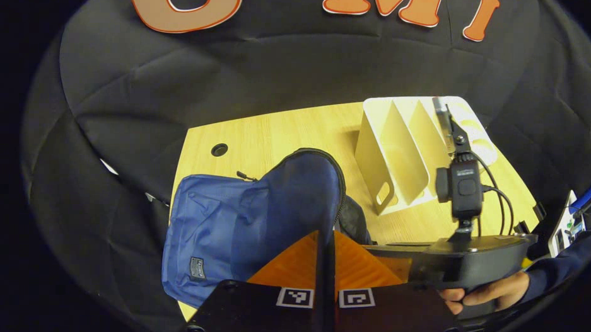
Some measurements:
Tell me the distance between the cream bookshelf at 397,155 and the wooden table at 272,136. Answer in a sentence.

The distance from the cream bookshelf at 397,155 to the wooden table at 272,136 is 15.1in.

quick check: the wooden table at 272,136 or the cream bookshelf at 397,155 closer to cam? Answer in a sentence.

In this photo, of the wooden table at 272,136 and the cream bookshelf at 397,155, the one closer to the camera is the cream bookshelf.

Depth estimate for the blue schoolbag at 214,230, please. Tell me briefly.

The blue schoolbag at 214,230 is at a depth of 14.2in.

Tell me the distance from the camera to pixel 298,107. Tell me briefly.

Pixel 298,107 appears at a camera distance of 26.8in.

